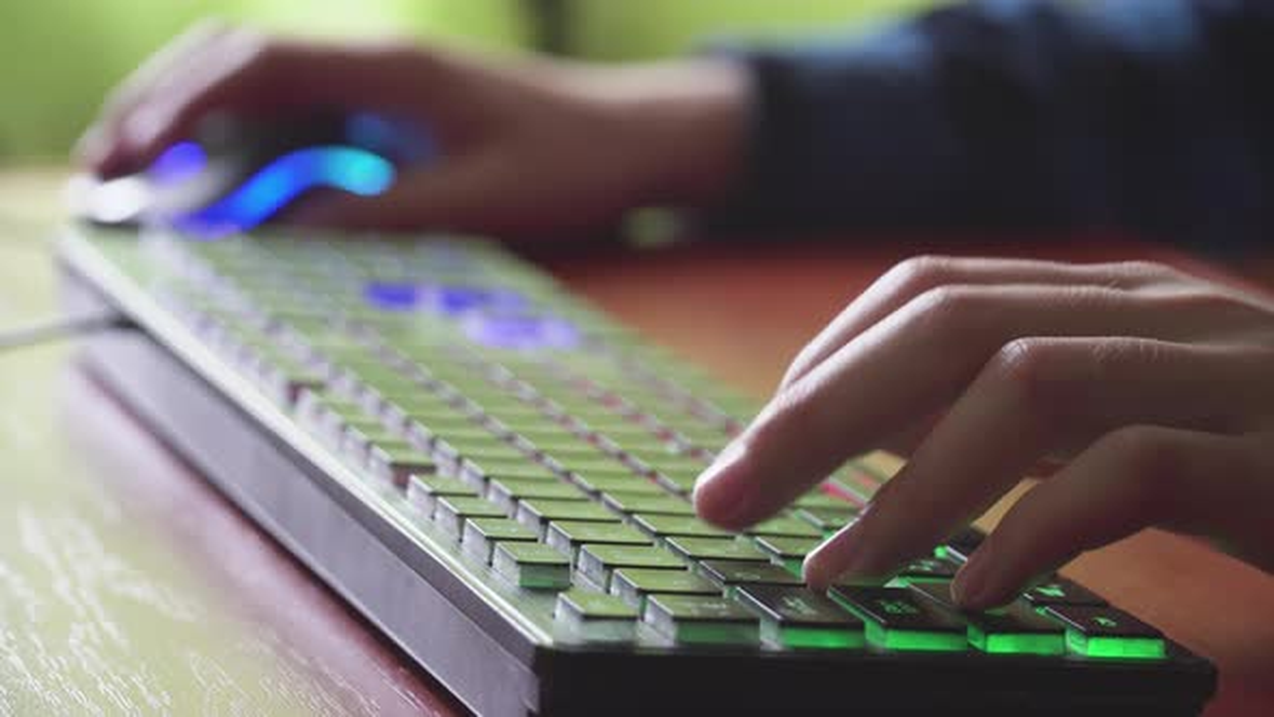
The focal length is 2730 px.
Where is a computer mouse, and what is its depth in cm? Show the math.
Position in the image: (255, 169)
Endpoints: (74, 208), (428, 139)
Span in pixels = sqrt((428 - 74)^2 + (208 - 139)^2) = 361 px
Real span ≈ 11.5 cm
Distance from the camera = focal length * real span / span in pixels = 2730 * 11.5 / 361 = 87.0 cm
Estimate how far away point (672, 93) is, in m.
0.978
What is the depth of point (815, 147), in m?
0.980
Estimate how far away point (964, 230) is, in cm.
98.5
